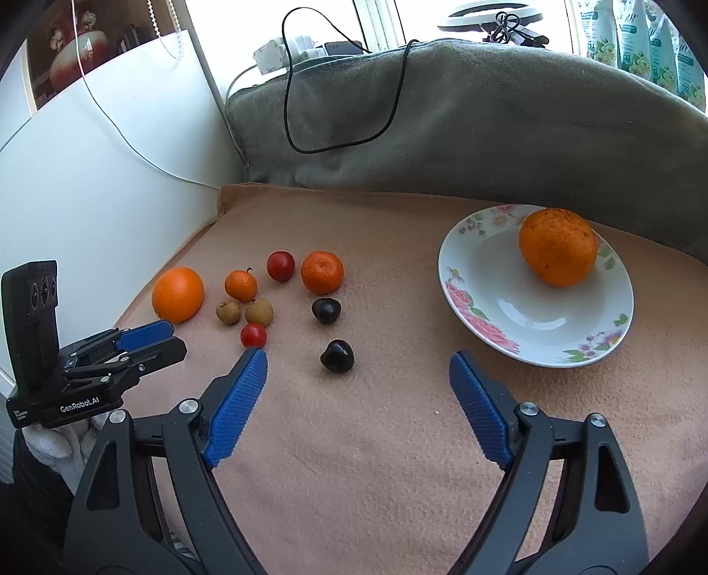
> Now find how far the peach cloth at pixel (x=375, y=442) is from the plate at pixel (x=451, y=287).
12.2 centimeters.
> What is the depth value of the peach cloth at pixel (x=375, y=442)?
15.3 centimeters.
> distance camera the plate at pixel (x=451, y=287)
19.3 centimeters.
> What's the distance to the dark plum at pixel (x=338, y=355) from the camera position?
19.2 centimeters.
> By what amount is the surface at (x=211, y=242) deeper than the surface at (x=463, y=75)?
21.9 centimeters.
